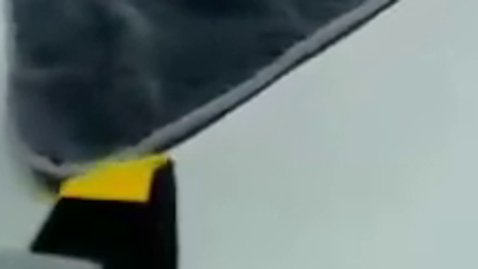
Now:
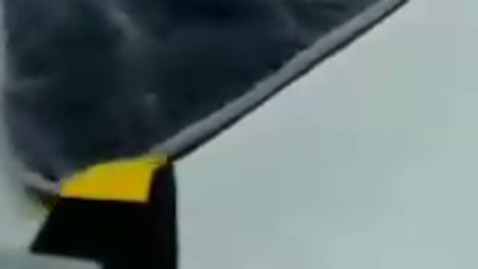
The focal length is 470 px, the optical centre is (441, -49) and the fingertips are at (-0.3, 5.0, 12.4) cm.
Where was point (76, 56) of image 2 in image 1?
[83, 47]
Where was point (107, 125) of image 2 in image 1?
[113, 112]
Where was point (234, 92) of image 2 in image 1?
[235, 79]
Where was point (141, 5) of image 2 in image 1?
out of view
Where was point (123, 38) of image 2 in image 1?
[129, 29]
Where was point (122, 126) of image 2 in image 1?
[127, 113]
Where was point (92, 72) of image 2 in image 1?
[98, 61]
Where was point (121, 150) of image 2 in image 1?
[124, 138]
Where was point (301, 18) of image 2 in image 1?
[302, 10]
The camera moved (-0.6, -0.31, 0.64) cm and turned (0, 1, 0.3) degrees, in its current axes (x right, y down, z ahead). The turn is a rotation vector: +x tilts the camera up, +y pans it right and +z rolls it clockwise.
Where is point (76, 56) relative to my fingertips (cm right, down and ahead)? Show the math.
In image 1: (83, 47)
Lens distortion: too large to triangulate
Depth by eye ≈ 21.5 cm
Right of the camera ≈ -22.0 cm
Down from the camera ≈ 6.3 cm
Offset = (right, down, depth) − fingertips = (-22.0, 6.3, 21.5) − (-0.3, 5.0, 12.4) = (-21.7, 1.3, 9.1) cm
Between the fingers? no
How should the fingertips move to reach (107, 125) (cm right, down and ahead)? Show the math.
In image 1: (113, 112)
Lens distortion: too large to triangulate
Depth by eye ≈ 17.8 cm
Right of the camera ≈ -16.6 cm
Down from the camera ≈ 8.7 cm
Offset = (right, down, depth) − fingertips = (-16.6, 8.7, 17.8) − (-0.3, 5.0, 12.4) = (-16.3, 3.7, 5.4) cm
Between the fingers? no
